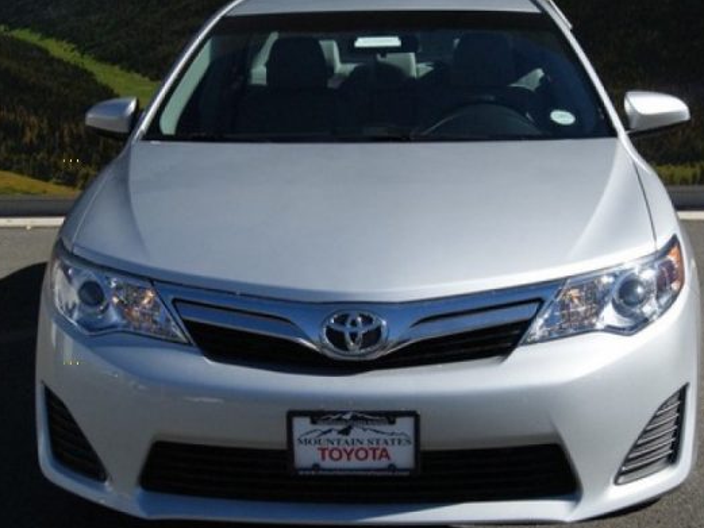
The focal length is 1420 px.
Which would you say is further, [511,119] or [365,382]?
[511,119]

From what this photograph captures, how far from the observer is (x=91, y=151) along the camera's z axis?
30.4ft

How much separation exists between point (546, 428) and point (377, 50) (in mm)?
2294

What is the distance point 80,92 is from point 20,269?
2200 millimetres

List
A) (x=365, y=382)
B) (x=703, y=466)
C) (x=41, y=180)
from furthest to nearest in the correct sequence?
(x=41, y=180) > (x=703, y=466) > (x=365, y=382)

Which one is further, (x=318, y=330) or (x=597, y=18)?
(x=597, y=18)

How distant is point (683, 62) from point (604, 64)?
0.50 metres

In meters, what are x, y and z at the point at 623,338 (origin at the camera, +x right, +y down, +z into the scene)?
(0.69, 0.19, 3.64)

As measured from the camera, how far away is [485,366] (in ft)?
11.6

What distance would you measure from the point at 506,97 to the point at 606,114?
1.25ft

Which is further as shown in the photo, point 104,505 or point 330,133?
point 330,133

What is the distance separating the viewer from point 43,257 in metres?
7.82

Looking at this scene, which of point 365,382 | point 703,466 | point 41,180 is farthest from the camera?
point 41,180

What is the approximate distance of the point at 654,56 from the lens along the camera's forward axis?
9.32 metres

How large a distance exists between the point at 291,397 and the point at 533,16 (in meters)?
2.59

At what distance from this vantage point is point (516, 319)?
3.59 meters

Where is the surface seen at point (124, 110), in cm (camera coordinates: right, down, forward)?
(-84, -57, 527)

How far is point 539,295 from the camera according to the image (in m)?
3.62

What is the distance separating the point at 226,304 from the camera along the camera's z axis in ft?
11.9

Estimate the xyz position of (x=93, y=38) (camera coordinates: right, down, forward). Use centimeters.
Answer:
(-175, -153, 963)

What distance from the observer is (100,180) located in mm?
4591

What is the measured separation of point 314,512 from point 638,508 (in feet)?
2.82

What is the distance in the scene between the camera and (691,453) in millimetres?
3815
